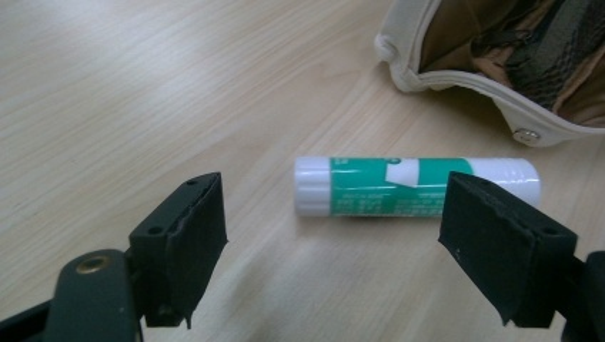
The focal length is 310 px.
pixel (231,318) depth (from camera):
12.1 centimeters
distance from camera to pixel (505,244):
6.9 centimeters
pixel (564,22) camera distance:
13.7 centimeters
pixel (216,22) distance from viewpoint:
22.2 centimeters
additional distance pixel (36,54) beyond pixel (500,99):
6.9 centimeters
